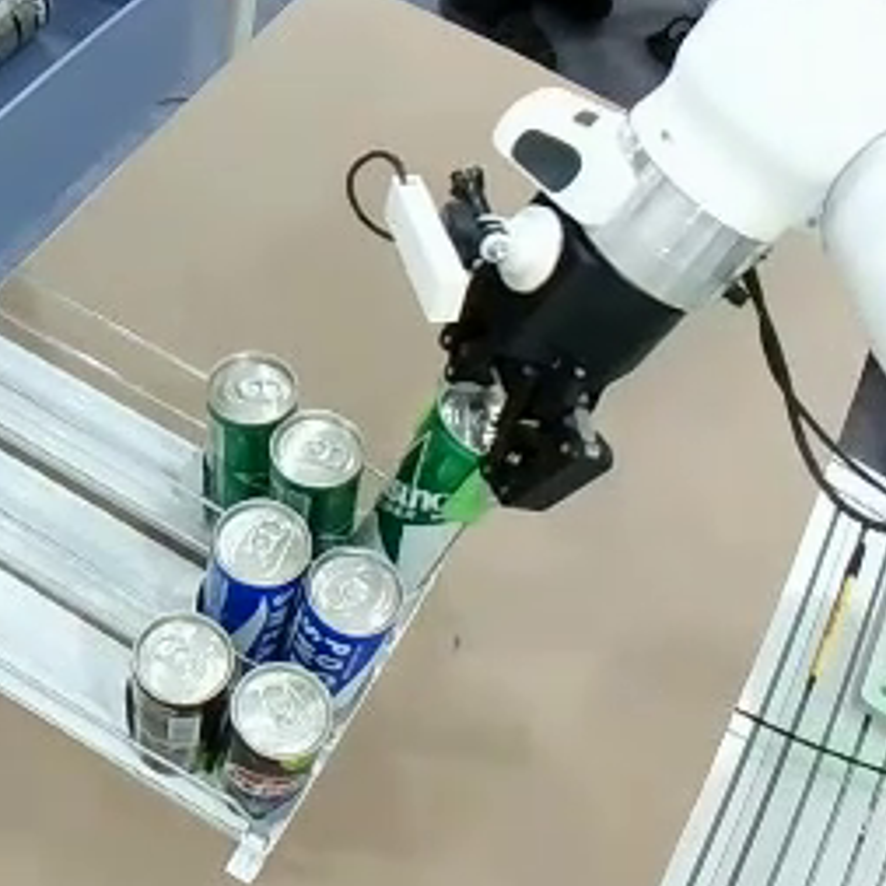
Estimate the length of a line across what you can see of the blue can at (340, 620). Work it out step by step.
Actual span ≈ 4.6 cm
Edges: (302, 600), (382, 643)
Span in pixels = √((382 − 302)² + (643 − 600)²) = 91 px
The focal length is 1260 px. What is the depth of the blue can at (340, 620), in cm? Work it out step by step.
Depth = focal length × actual span / span in pixels = 1260 × 4.6 / 91 = 63.7 cm
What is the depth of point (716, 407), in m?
0.917
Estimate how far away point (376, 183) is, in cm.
97.8
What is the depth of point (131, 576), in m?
0.783
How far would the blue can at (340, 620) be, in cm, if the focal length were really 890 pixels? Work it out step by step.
Depth = focal length × actual span / span in pixels = 890 × 4.6 / 91 = 45.0 cm
